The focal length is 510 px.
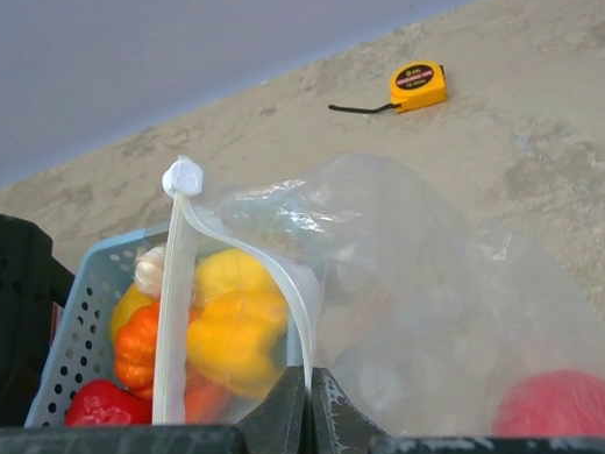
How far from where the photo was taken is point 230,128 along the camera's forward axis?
0.643 meters

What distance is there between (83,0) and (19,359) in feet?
1.473

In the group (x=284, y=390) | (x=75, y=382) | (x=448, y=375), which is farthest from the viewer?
(x=75, y=382)

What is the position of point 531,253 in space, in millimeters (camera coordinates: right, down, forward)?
(173, 20, 377)

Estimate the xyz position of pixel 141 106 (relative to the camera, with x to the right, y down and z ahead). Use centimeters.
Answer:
(-22.8, -17.0, 72.9)

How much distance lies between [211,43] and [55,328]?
1.351 ft

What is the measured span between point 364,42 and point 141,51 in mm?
289

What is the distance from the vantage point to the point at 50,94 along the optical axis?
71.0 cm

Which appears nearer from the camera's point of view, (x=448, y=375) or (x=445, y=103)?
(x=448, y=375)

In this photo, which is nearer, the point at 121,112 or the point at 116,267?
the point at 116,267

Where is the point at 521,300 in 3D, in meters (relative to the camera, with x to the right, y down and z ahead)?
(0.154, 0.052, 0.346)

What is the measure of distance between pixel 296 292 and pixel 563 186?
345 millimetres

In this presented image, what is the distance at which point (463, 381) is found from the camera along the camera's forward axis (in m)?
0.294

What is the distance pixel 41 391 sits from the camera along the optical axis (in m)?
0.373

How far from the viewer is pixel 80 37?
0.655 m

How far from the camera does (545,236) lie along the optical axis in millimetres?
384

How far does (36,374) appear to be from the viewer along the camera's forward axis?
1.239 feet

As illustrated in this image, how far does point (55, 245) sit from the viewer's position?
25.10 inches

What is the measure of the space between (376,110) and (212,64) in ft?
0.845

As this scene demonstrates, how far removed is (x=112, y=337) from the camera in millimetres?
438

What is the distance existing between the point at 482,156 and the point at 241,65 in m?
0.370

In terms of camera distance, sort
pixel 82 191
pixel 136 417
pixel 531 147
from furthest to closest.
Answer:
pixel 82 191, pixel 531 147, pixel 136 417
